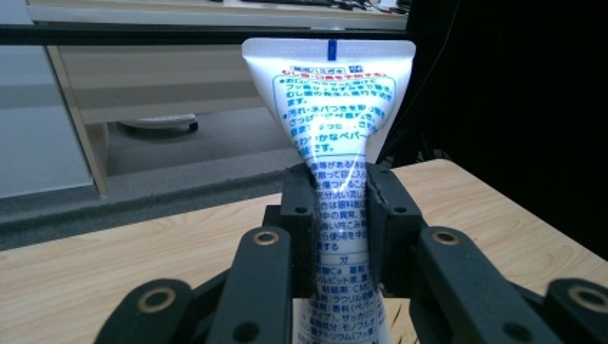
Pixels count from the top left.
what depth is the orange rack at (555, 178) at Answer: I can't see the orange rack here.
